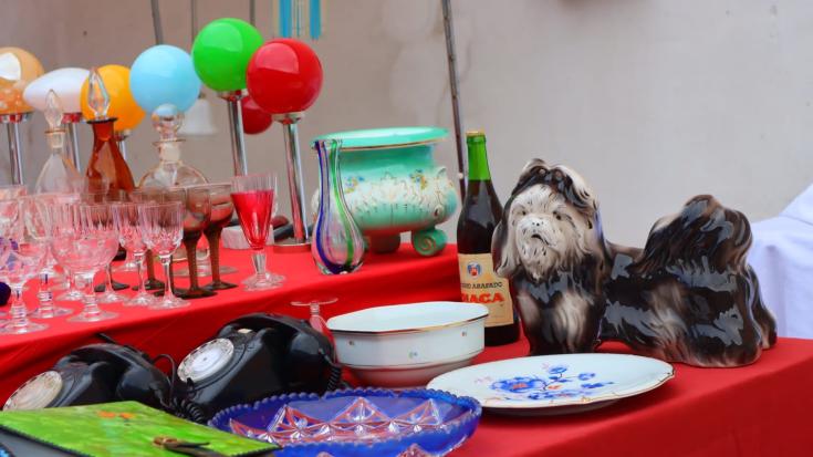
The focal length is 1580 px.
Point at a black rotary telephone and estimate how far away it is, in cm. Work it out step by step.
Pixel: (257, 363)
Edge pixels: (179, 378), (333, 349)
Span in the image = √((333 − 179)² + (378 − 349)²) = 157 px
Actual span ≈ 18.7 cm
Depth = focal length × actual span / span in the image = 1580 × 18.7 / 157 = 188.2 cm
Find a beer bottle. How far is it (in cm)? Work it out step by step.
Pixel: (479, 248)
Edge pixels: (468, 133), (494, 345)
Span in the image = √((494 − 468)² + (345 − 133)²) = 214 px
Actual span ≈ 30.4 cm
Depth = focal length × actual span / span in the image = 1580 × 30.4 / 214 = 224.4 cm
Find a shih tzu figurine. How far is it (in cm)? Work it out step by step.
Pixel: (628, 281)
Edge pixels: (493, 237), (774, 323)
Span in the image = √((774 − 493)² + (323 − 237)²) = 294 px
Actual span ≈ 38.5 cm
Depth = focal length × actual span / span in the image = 1580 × 38.5 / 294 = 206.9 cm
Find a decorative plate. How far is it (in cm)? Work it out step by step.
Pixel: (555, 383)
Edge pixels: (429, 387), (673, 374)
Span in the image = √((673 − 429)² + (387 − 374)²) = 244 px
Actual span ≈ 29.6 cm
Depth = focal length × actual span / span in the image = 1580 × 29.6 / 244 = 191.7 cm
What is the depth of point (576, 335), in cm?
209.0
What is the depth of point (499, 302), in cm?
224.4
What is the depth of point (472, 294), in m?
2.247
